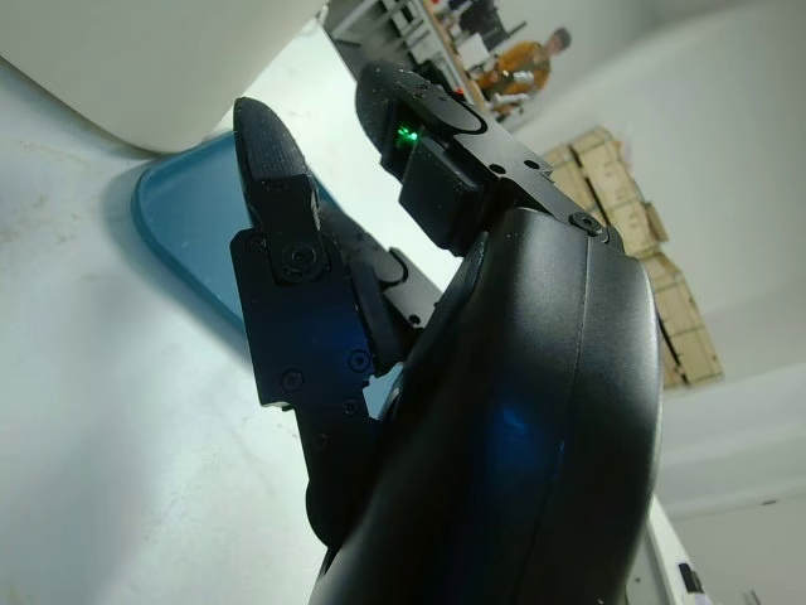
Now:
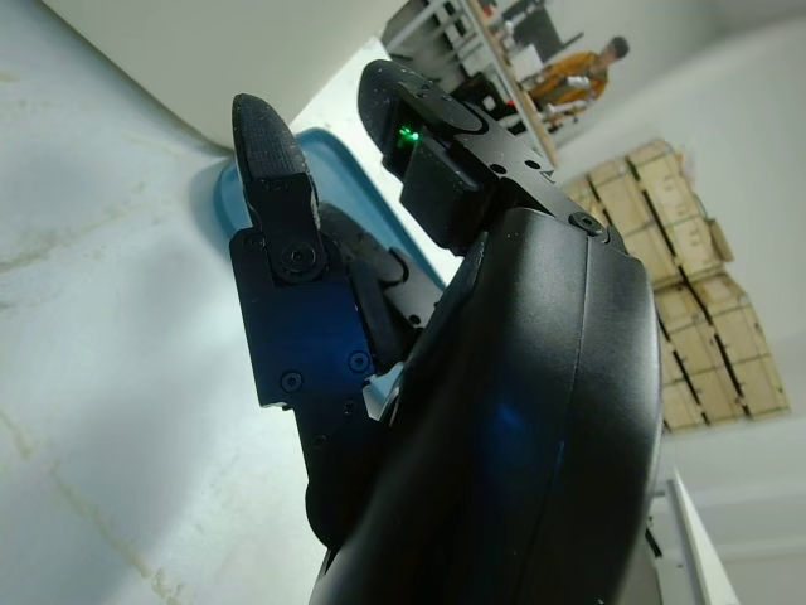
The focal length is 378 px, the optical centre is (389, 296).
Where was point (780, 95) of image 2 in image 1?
[709, 83]
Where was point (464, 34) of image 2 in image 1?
[411, 21]
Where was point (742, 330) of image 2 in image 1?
[678, 305]
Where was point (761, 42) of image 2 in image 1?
[691, 32]
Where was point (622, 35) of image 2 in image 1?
[565, 27]
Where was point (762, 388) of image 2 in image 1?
[698, 357]
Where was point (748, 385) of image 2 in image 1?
[685, 354]
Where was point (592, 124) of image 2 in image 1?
[537, 113]
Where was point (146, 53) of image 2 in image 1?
[43, 49]
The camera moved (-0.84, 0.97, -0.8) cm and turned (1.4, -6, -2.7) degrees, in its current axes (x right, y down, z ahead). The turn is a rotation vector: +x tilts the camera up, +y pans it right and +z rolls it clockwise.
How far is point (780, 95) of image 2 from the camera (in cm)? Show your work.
Match in image 1: (709, 83)
Lens distortion: too large to triangulate
Estimated depth ≈ 293.6 cm
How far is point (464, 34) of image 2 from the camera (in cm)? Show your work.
Match in image 1: (411, 21)
Lens distortion: small
Corrected for the turn = (411, 21) rotated by (-1.4, 6, 2.7) degrees = (463, 34)
Disparity in x = 463 - 464 = -1 px, too small to triangulate
Estimated depth ≈ 358.8 cm
